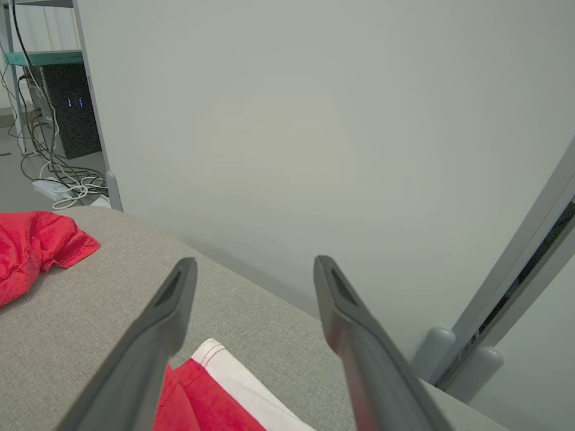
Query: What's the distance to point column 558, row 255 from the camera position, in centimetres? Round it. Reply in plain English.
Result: Point column 558, row 255 sits 40 centimetres from the camera.
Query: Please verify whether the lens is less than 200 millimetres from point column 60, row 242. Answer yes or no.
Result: no
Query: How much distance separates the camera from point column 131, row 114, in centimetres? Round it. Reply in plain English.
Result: Measured from the camera, point column 131, row 114 is 72 centimetres away.
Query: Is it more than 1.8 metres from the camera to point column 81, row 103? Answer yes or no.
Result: no
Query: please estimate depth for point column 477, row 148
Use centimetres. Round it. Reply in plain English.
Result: The distance between the lens and point column 477, row 148 is 40 centimetres.
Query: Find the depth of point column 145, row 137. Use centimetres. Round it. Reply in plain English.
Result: Point column 145, row 137 is at a depth of 72 centimetres.
